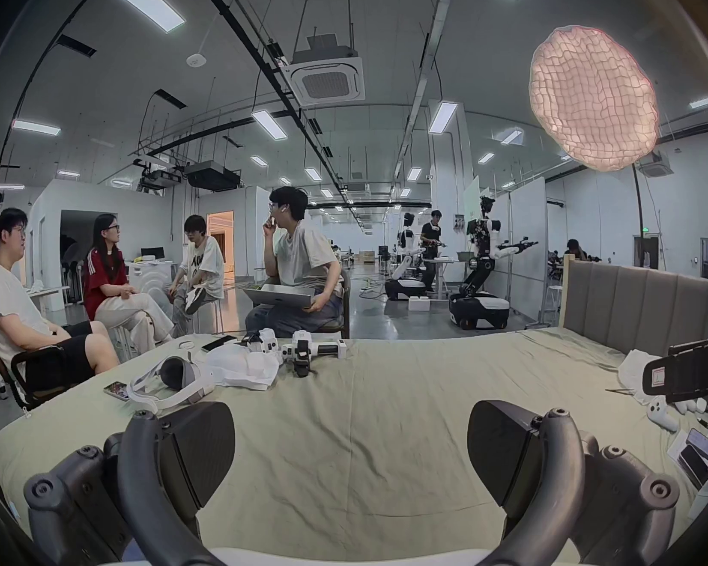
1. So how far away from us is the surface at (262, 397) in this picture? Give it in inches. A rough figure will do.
approximately 22 in
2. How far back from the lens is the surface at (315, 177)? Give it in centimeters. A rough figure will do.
approximately 733 cm
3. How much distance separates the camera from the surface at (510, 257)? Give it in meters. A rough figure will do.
approximately 3.12 m
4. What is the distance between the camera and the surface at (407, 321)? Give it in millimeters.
approximately 2982 mm
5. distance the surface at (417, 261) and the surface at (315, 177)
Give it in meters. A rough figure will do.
approximately 4.86 m
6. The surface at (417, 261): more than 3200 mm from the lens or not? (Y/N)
Y
